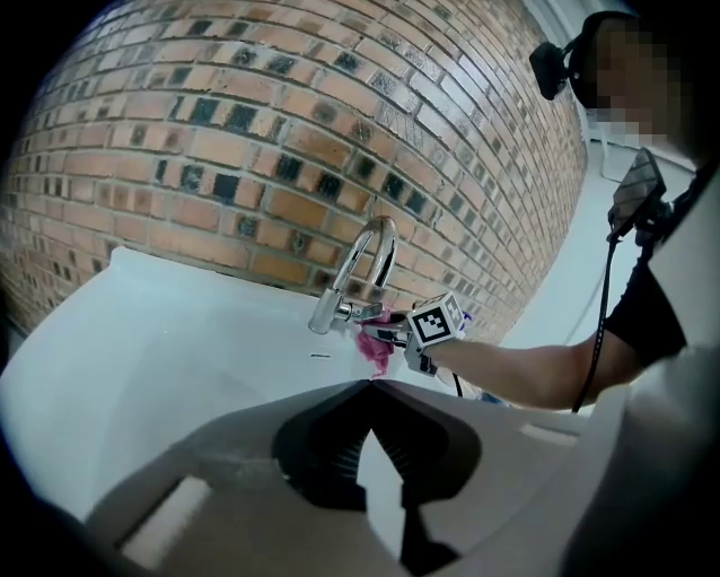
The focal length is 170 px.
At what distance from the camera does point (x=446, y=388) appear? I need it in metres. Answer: 0.385
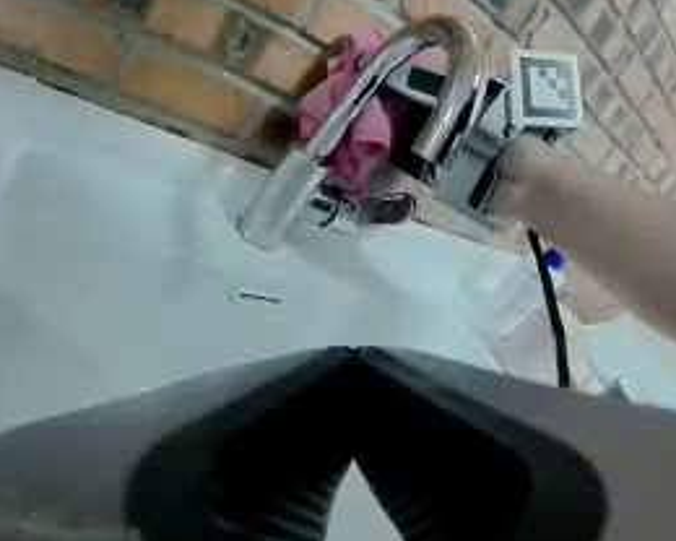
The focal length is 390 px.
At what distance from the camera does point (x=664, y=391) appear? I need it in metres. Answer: 0.995
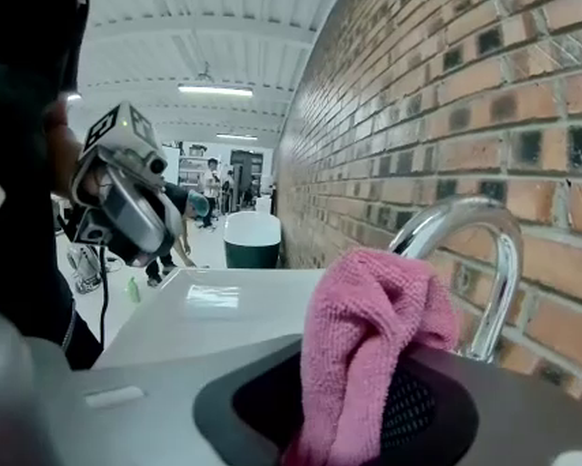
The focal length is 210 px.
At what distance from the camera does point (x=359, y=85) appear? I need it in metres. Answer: 0.585
